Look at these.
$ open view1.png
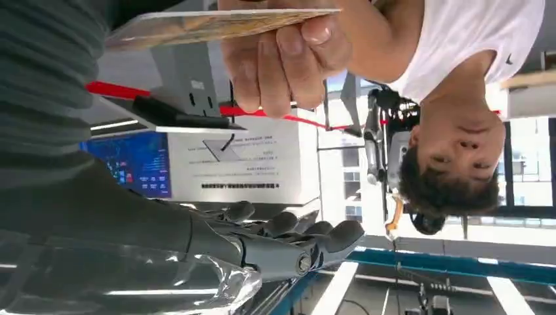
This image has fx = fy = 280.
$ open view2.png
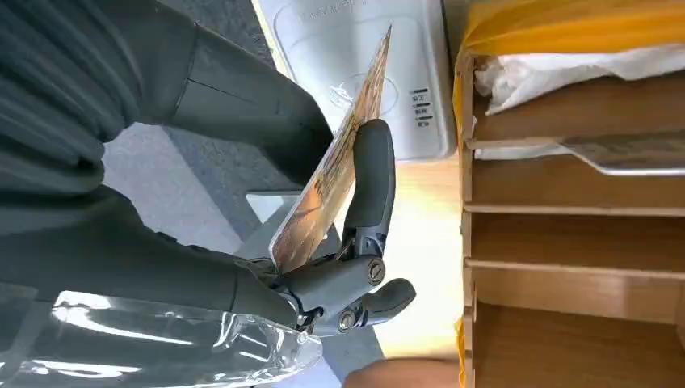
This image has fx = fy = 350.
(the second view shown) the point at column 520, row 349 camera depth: 0.2 m.
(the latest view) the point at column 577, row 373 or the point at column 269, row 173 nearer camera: The point at column 577, row 373.
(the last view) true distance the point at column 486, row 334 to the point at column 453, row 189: 0.1 m.
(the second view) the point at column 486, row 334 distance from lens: 0.2 m.
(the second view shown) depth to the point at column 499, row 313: 0.2 m.
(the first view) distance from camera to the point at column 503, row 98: 2.2 m.
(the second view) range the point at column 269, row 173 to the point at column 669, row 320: 1.3 m.
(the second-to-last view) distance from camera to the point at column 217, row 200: 5.2 m.
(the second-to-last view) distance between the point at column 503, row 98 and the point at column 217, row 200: 4.4 m.
